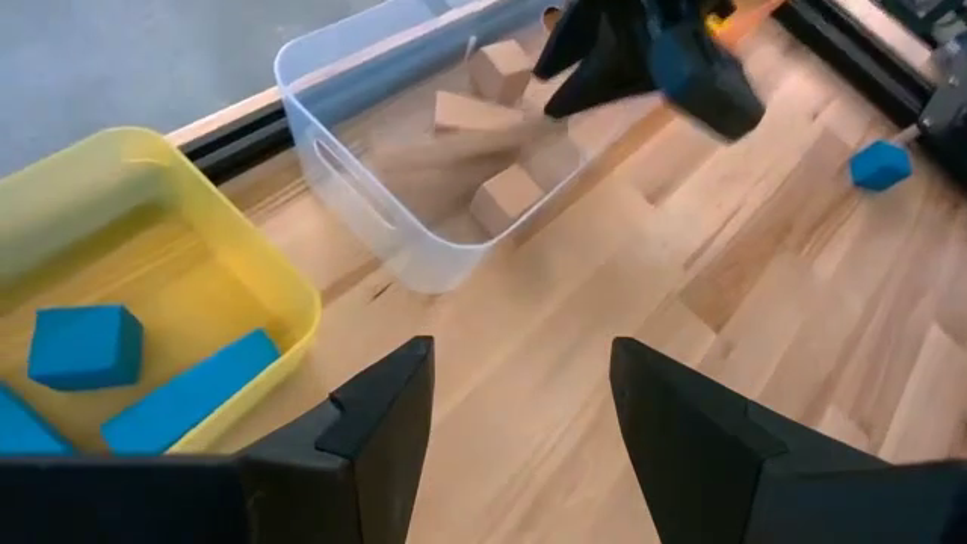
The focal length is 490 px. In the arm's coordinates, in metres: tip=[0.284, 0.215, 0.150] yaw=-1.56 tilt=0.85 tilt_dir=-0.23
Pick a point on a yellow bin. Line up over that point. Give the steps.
Yellow bin: pixel (138, 287)
Where the gripper would land: (425, 450)
Error right in the image ≈ -0.149 m
Error up in the image ≈ 0.071 m
Image right, in the arm's axes = (cos(yaw), sin(yaw)) = (cos(-1.56), sin(-1.56)) = (0.011, -1.000)
Image up, in the arm's axes = (-sin(yaw), cos(yaw)) = (1.000, 0.011)
Move = error right × image right + error up × image up = -0.149 × (0.011, -1.000) + 0.071 × (1.000, 0.011) = (0.069, 0.150) m
Goal = tip + move = (0.284, 0.215) + (0.069, 0.150) = (0.353, 0.365) m
Distance to move = √(0.069² + 0.150²) = 0.165 m
Lined up before the move (within 0.02 m)? 0.165 ≥ 0.02, so no
